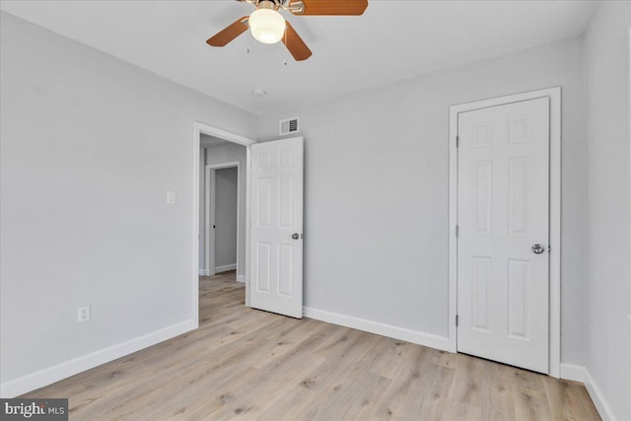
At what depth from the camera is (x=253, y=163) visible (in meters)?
3.93

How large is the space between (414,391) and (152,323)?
2.31 m

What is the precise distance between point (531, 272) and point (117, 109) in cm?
359

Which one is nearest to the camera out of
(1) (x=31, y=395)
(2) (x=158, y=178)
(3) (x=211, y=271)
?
(1) (x=31, y=395)

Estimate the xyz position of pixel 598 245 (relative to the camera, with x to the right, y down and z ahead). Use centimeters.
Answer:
(176, 22, 192)

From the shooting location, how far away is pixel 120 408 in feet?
6.24

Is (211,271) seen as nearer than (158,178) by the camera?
No

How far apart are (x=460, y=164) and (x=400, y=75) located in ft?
3.29

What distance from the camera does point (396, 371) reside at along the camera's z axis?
2.37 metres

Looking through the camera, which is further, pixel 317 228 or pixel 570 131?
pixel 317 228

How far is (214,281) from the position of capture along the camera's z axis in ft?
17.8

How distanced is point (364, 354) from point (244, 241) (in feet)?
11.3

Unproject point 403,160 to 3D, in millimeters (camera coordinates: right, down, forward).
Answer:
(847, -483, 2967)

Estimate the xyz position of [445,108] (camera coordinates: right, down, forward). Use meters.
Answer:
(1.16, -0.91, 2.77)

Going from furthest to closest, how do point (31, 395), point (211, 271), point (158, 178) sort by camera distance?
point (211, 271) → point (158, 178) → point (31, 395)

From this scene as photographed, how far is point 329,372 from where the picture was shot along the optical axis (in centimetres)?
236

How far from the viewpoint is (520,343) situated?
94.0 inches

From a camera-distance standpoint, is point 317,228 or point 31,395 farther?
point 317,228

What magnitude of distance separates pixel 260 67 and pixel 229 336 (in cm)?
255

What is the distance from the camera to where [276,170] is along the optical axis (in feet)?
12.2

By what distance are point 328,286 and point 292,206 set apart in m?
1.00

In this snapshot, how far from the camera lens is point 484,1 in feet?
6.27

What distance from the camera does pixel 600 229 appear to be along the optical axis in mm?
1876
